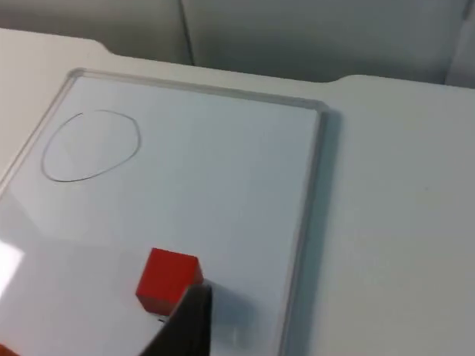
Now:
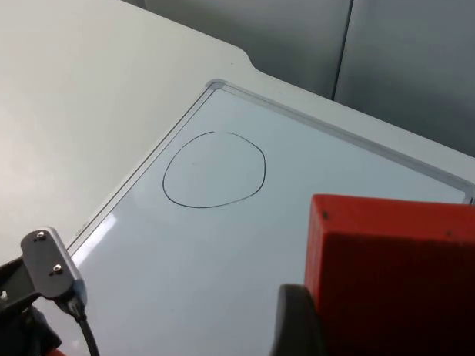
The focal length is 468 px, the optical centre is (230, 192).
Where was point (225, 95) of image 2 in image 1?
[87, 80]
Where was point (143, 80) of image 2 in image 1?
[4, 85]
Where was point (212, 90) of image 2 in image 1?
[73, 78]
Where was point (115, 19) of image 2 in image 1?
out of view
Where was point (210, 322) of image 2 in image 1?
[111, 274]
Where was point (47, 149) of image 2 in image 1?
out of view
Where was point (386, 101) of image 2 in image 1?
[239, 56]
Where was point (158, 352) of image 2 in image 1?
[65, 314]
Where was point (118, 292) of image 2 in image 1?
[13, 274]
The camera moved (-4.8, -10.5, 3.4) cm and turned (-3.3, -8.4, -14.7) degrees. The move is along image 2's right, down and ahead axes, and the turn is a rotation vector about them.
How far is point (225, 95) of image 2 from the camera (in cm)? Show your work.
Same point in image 1: (87, 80)
Lens distortion: small
Without the rotation = (87, 80) rotated by (3.3, 8.4, 14.7) degrees = (192, 31)
Disparity in y = 31 - 95 = -64 px
Pixels from centre = 31 - 192 = -161 px
Depth = (focal length * move down - pixels from centre * move ahead) / disparity = (468 * (-10.5) - (-161) * 3.4) / (-64) = (-4914 - (-547.4)) / (-64) = -4366.6 / (-64) = 68.2 cm
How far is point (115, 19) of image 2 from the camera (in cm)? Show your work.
Same point in image 1: out of view, so can't triangulate
Depth ~ 81.3 cm
